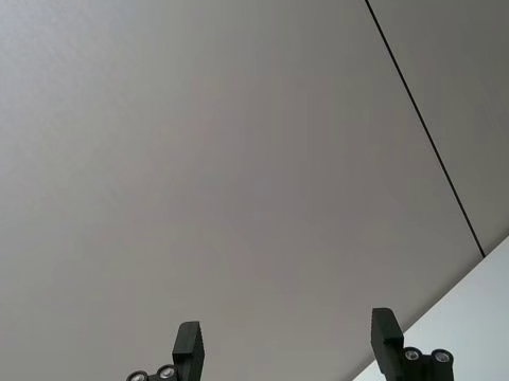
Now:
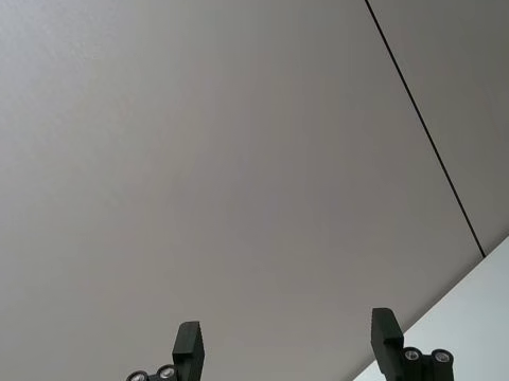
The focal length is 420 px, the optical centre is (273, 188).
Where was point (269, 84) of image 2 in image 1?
[269, 83]
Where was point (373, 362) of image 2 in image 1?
[373, 362]
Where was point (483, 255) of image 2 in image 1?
[482, 255]
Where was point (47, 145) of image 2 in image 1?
[46, 144]
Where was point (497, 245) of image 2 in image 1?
[497, 244]
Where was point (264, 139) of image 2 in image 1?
[264, 138]
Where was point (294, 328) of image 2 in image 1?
[294, 328]
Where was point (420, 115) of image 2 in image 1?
[420, 115]
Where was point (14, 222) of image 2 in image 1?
[13, 222]
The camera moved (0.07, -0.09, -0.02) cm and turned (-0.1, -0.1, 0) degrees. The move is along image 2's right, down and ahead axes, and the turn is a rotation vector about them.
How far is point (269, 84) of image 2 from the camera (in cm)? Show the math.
Match in image 1: (269, 83)
Lens distortion: small
Without the rotation = (269, 83) rotated by (0.1, 0.1, 0) degrees = (270, 82)
Disparity in y = 82 − 84 = -2 px, too small to triangulate
Depth by eye ≈ 44.7 cm
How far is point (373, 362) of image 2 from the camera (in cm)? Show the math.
Match in image 1: (373, 362)
Lens distortion: small
Without the rotation = (373, 362) rotated by (0.1, 0.1, 0) degrees = (374, 361)
Disparity in x = 374 − 373 = 1 px, too small to triangulate
Depth by eye ≈ 51.0 cm
